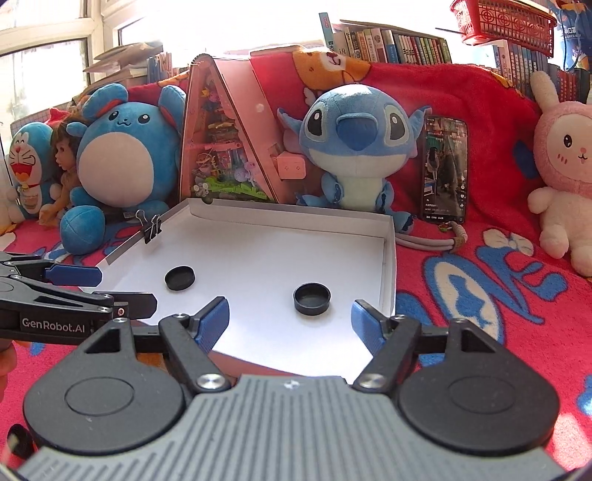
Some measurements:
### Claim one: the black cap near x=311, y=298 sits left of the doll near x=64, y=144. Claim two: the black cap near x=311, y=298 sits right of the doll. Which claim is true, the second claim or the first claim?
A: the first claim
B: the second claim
B

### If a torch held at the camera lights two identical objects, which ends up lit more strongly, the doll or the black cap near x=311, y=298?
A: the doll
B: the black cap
B

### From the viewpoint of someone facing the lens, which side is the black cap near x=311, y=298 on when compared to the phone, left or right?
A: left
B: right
B

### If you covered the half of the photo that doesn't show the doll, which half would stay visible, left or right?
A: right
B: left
B

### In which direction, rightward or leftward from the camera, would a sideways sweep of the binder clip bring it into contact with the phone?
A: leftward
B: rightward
B

